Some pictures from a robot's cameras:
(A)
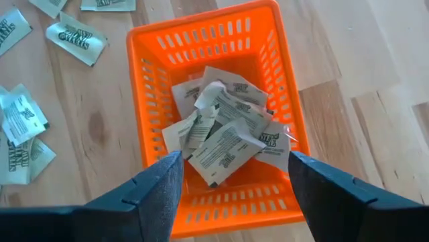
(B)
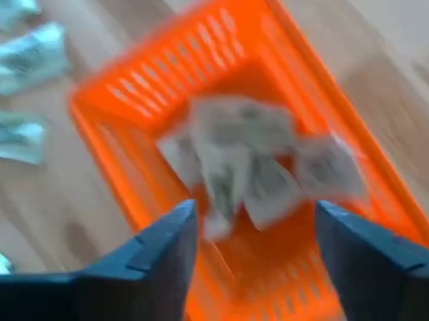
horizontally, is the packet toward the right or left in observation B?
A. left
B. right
A
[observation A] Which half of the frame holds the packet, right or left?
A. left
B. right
A
